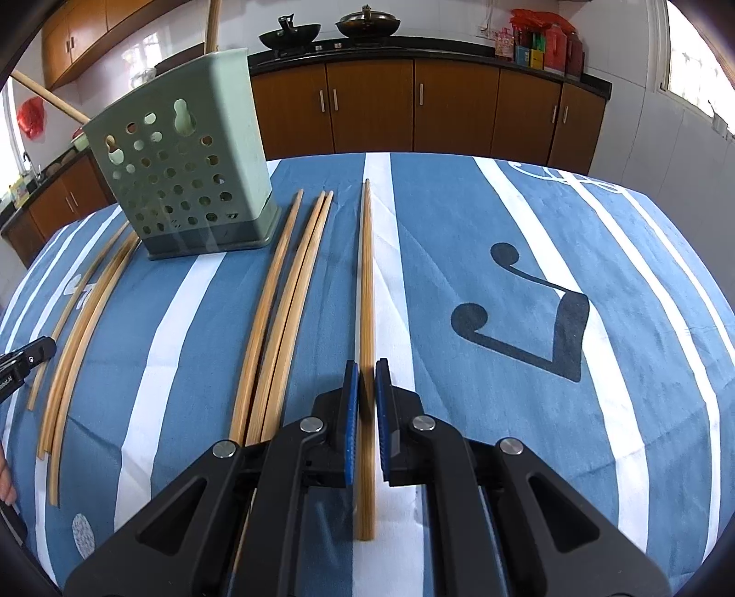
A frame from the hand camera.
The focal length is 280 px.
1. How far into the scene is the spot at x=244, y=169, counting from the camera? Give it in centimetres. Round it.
16
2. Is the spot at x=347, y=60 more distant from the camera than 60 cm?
yes
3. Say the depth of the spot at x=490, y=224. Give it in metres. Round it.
0.21
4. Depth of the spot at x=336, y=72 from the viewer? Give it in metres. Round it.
0.91
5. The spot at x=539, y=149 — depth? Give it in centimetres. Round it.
117
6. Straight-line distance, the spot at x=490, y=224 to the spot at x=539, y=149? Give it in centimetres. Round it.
147
